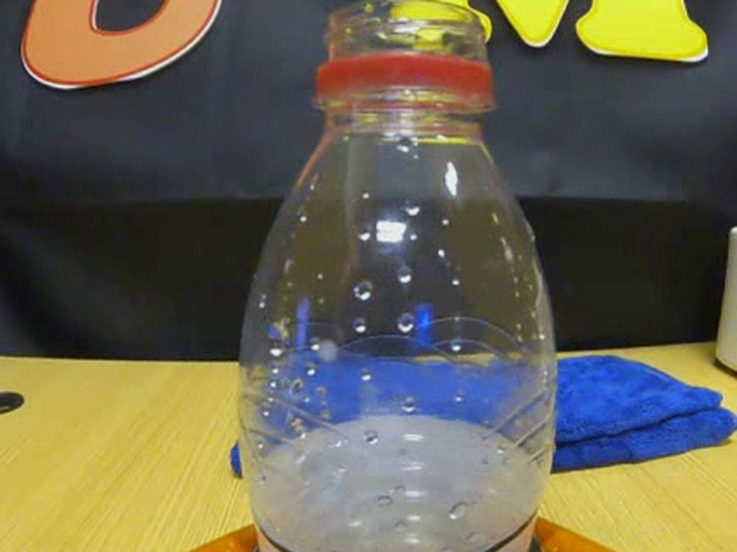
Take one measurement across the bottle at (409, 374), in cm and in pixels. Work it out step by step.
True size ≈ 5.5 cm
Opposite edges: (240, 374), (554, 374)
Apparent size = 554 - 240 = 314 px
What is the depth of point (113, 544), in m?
0.212
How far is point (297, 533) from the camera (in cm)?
8.9
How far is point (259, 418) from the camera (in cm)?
9.2
